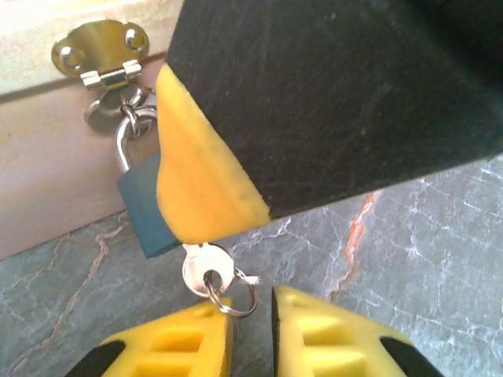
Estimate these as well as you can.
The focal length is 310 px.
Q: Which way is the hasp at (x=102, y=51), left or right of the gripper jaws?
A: left
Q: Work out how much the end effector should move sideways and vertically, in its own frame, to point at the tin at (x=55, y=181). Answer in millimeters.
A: 65 millimeters to the left, then 31 millimeters up
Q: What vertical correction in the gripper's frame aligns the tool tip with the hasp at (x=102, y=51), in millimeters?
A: 70 millimeters up
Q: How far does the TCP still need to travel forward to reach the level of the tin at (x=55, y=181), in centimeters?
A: 2.2 centimeters
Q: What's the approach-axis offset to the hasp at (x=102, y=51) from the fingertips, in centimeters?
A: 1.4 centimeters
